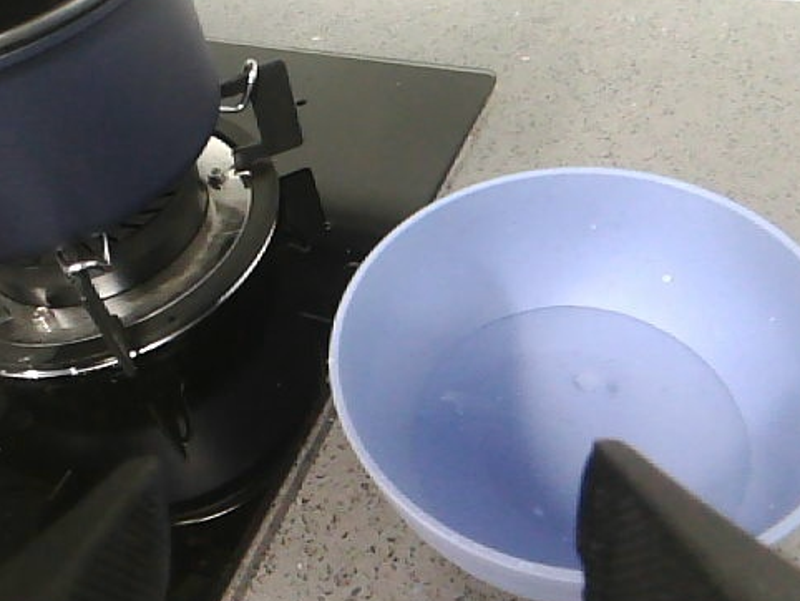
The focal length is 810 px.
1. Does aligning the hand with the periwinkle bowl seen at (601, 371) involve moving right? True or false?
true
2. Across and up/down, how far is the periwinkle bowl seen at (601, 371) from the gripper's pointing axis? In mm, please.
Move 84 mm to the right and 63 mm down.
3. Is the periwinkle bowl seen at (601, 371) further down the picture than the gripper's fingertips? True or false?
False.
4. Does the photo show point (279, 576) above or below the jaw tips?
Point (279, 576) appears below the jaw tips in the photo.
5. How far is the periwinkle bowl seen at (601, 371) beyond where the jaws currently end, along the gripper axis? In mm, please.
The periwinkle bowl seen at (601, 371): 168 mm.
